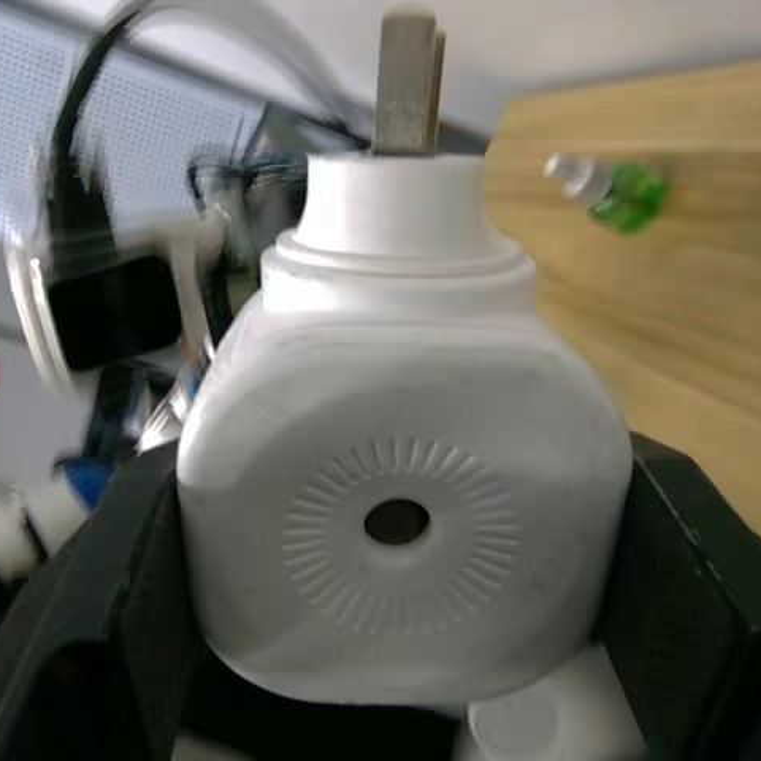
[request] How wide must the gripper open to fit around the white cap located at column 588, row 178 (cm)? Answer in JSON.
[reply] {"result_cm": 2.8}
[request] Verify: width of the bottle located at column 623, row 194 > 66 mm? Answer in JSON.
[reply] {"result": false}
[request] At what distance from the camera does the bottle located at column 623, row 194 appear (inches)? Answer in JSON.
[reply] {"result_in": 16.6}
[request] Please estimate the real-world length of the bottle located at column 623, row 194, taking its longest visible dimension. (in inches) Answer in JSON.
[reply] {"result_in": 3.2}
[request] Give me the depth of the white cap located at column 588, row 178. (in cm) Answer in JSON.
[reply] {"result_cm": 42.2}
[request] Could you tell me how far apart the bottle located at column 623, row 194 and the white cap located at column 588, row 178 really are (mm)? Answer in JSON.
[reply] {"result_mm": 27}
